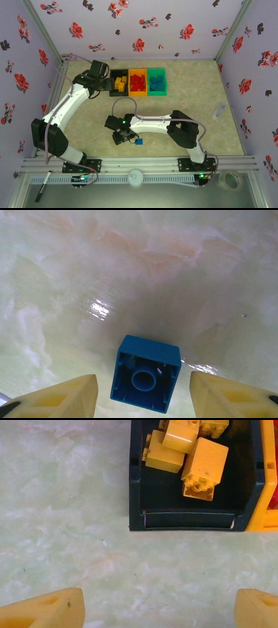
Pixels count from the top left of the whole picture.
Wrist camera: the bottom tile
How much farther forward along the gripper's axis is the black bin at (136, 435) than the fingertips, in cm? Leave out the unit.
16.1
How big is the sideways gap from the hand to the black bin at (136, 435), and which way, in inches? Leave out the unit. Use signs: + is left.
0.8
